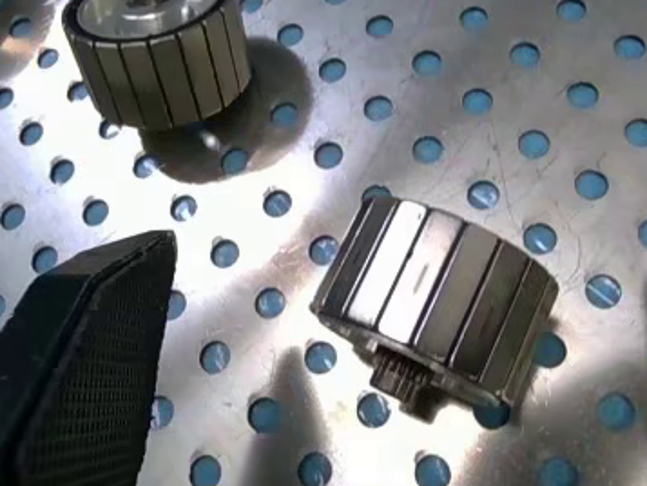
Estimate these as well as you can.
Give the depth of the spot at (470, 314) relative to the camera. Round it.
Looks like 10 cm.

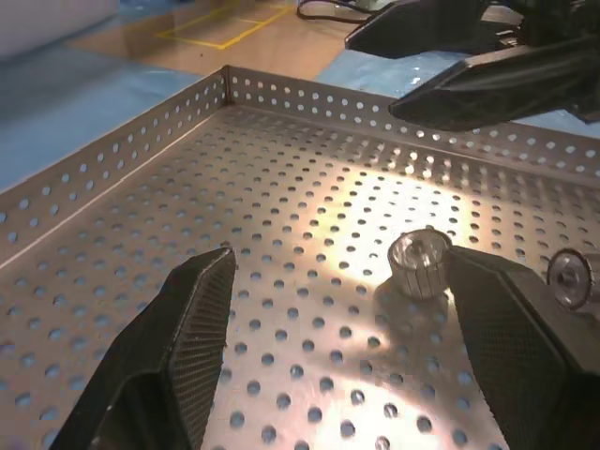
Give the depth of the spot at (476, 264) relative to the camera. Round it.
Looks like 9 cm.

